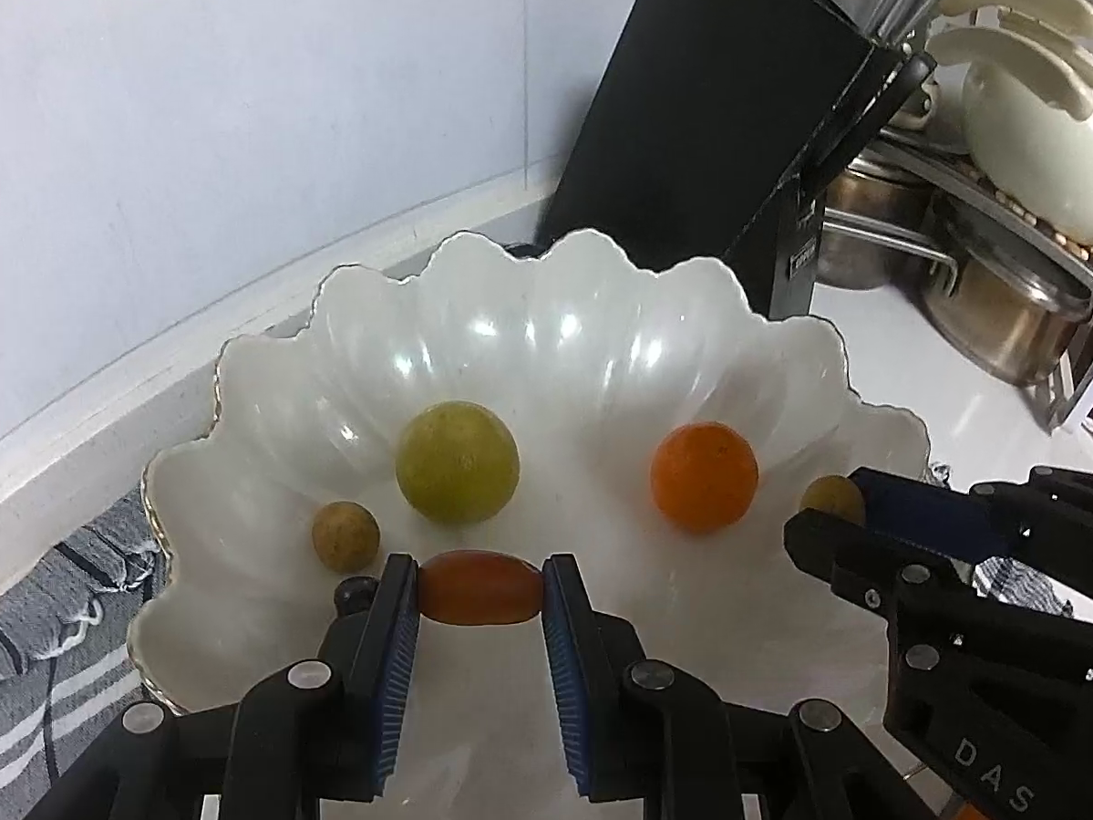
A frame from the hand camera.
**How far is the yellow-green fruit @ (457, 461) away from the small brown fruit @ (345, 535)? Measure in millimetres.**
49 millimetres

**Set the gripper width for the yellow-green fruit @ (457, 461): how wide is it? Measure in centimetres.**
4.8 centimetres

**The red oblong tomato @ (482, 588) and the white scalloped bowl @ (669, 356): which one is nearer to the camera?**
The red oblong tomato

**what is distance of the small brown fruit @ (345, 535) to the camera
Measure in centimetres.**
19.9 centimetres

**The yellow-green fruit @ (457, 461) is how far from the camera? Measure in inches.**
8.0 inches

